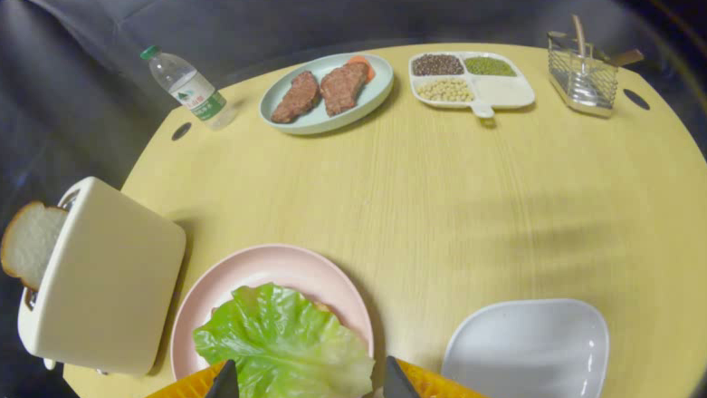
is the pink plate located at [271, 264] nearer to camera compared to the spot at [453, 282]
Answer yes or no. no
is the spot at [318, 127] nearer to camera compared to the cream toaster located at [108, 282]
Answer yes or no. no
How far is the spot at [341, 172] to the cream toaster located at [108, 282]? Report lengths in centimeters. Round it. 29 cm
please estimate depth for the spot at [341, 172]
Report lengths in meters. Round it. 0.33 m
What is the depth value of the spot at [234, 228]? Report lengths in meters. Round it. 0.33 m
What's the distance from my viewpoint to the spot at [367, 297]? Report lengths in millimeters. 234 mm
